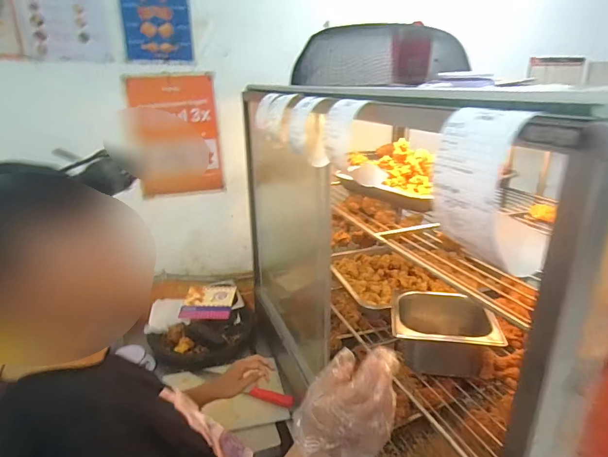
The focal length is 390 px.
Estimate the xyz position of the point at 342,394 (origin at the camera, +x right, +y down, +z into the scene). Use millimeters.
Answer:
(44, 189, 445)

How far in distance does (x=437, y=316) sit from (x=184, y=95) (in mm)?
1020

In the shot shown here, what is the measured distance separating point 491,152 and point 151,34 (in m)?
1.180

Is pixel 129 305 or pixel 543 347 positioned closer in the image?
pixel 543 347

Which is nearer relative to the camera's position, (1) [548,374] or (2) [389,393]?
(1) [548,374]

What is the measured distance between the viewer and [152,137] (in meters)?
1.240

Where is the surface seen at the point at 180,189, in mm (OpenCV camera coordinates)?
(-420, -133, 1326)

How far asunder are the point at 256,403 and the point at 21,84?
4.113ft

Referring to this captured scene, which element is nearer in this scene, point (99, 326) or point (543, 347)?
point (543, 347)

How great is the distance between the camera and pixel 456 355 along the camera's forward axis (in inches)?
26.97

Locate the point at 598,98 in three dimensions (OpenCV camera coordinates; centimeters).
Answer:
(20.8, -9.2, 27.6)

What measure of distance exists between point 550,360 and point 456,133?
21.1cm

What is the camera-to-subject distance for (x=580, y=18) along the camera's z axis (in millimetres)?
1747

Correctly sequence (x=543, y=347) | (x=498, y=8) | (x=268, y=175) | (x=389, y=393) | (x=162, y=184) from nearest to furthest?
(x=543, y=347), (x=389, y=393), (x=268, y=175), (x=162, y=184), (x=498, y=8)

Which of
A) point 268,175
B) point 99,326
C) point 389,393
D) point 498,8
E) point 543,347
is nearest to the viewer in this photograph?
point 543,347

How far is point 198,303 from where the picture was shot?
1.308m

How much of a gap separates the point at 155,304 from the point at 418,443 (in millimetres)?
956

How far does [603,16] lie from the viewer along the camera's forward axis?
170.2 cm

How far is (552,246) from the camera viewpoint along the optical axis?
0.308 metres

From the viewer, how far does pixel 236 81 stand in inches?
51.26

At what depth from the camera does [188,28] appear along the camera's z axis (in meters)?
1.206

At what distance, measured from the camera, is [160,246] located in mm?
1353

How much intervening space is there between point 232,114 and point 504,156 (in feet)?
3.718
